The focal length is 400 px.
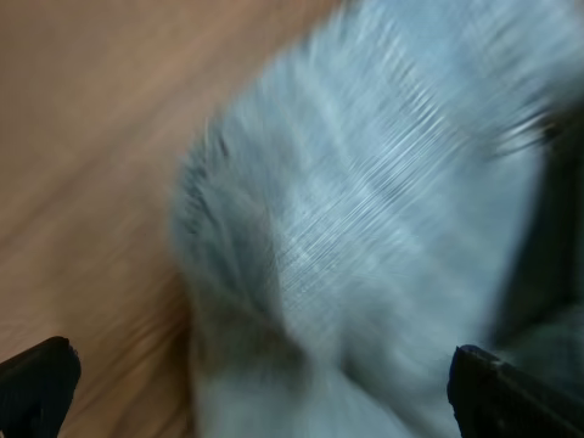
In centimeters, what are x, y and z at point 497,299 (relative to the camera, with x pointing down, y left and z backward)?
(3.8, -9.7, -19.4)

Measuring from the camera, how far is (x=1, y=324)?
16.8cm

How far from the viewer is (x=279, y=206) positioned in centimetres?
18.3

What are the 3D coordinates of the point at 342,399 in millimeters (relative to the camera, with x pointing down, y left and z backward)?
(84, -23, -184)

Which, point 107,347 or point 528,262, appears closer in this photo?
point 107,347

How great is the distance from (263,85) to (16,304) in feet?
0.495

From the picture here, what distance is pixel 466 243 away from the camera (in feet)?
0.633

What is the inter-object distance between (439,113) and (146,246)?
15.1 centimetres

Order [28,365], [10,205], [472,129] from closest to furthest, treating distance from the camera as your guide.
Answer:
[28,365] → [10,205] → [472,129]

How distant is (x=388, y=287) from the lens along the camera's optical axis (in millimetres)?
188

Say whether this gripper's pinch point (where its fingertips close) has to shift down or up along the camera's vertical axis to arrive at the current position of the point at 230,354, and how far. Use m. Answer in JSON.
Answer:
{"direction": "down", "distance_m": 0.028}

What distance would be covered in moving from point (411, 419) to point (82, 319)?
159 mm

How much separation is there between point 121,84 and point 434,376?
0.200 m

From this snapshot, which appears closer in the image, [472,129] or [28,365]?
[28,365]

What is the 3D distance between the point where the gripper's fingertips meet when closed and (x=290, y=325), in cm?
8.9

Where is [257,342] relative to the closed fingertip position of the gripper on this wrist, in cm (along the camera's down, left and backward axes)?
(2.3, 0.8, -8.6)

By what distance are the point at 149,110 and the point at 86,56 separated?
0.038 m

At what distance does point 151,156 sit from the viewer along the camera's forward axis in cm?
17.8

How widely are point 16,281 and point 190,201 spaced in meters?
0.087

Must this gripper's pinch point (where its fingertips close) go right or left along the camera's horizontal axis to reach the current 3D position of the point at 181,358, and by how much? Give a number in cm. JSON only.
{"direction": "left", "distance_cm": 4.3}

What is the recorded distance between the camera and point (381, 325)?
187mm

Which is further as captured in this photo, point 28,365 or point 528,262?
point 528,262

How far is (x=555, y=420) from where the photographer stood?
2.58 inches

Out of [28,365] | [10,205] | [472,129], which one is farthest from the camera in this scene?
[472,129]

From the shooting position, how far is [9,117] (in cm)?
17.1

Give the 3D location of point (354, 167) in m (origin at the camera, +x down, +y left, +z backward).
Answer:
(-0.024, -0.029, -0.188)

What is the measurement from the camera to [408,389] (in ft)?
0.616
